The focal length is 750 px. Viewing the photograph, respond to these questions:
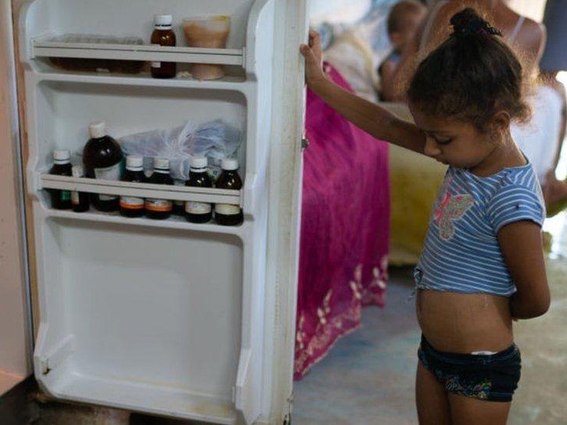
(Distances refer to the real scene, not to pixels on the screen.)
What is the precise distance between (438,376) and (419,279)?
19 cm

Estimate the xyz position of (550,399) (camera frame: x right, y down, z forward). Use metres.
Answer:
(0.83, 0.58, 2.31)

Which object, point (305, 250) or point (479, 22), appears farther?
point (305, 250)

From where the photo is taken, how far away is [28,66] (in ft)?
5.42

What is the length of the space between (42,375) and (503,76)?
125 centimetres

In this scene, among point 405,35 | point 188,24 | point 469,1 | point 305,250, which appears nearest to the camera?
point 188,24

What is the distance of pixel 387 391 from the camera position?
2331 mm

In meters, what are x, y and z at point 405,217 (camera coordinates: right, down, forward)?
(0.50, 0.02, 3.04)

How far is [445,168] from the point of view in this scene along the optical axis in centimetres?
295

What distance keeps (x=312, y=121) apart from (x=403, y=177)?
0.60m

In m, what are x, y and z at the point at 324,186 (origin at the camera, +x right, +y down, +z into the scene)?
(0.13, -0.08, 2.38)

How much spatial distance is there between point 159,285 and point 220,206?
328 millimetres

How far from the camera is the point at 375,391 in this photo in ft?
7.66

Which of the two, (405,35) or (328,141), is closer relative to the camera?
(328,141)

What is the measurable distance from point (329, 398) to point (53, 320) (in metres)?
0.88

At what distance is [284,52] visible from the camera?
1.65 m

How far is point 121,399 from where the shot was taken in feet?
6.02

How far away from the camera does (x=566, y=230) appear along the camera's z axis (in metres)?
3.93

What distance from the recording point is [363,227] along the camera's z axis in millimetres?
2721

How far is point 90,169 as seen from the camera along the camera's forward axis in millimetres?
1707

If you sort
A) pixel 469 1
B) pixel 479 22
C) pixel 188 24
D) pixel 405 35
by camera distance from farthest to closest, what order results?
pixel 405 35
pixel 469 1
pixel 188 24
pixel 479 22

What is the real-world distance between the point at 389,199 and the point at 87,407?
4.87ft

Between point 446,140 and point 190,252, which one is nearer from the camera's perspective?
point 446,140
